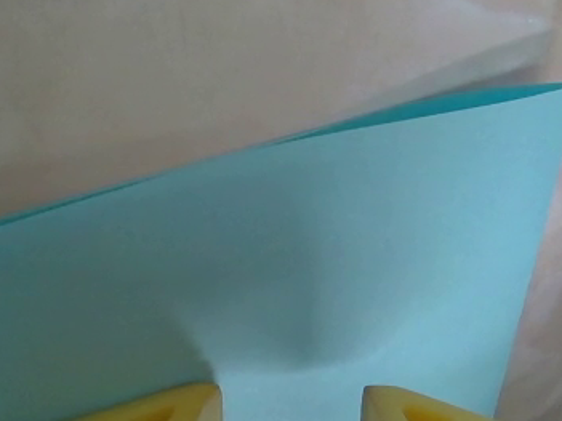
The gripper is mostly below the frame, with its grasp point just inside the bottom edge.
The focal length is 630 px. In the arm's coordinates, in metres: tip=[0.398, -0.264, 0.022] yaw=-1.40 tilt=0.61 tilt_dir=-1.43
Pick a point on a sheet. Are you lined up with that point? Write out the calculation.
Sheet: pixel (261, 261)
Going straight down, the gripper lands at: (267, 393)
Error right in the picture ≈ -0.001 m
Error up in the picture ≈ 0.025 m
Picture right, in the arm's axes = (cos(yaw), sin(yaw)) = (cos(-1.40), sin(-1.40)) = (0.170, -0.985)
Picture up, in the arm's axes = (-sin(yaw), cos(yaw)) = (0.985, 0.170)
Move = error right * picture right + error up * picture up = -0.001 * (0.170, -0.985) + 0.025 * (0.985, 0.170) = (0.024, 0.005) m
New position = tip + move = (0.398, -0.264) + (0.024, 0.005) = (0.422, -0.259) m
Length of the move = sqrt(0.024^2 + 0.005^2) = 0.025 m
Lined up (within 0.02 m)? 0.025 >= 0.02, so no
